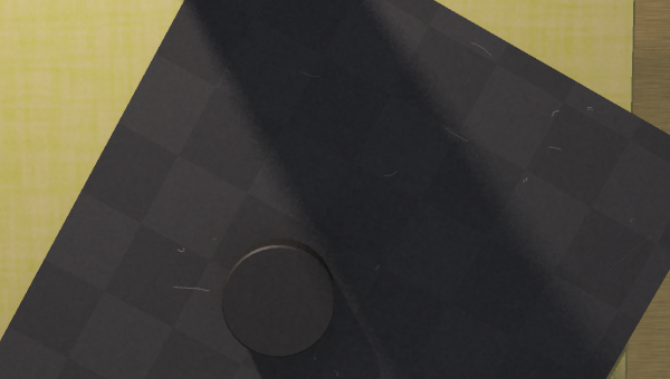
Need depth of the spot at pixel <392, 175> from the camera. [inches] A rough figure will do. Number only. 16
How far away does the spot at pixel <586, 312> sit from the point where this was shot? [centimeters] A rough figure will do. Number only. 42
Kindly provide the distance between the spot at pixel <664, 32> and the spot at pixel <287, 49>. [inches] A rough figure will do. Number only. 36
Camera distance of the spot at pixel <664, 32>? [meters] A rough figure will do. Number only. 1.16
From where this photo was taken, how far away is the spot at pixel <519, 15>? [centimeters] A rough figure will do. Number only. 41
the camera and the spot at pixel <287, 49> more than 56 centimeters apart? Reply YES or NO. NO.
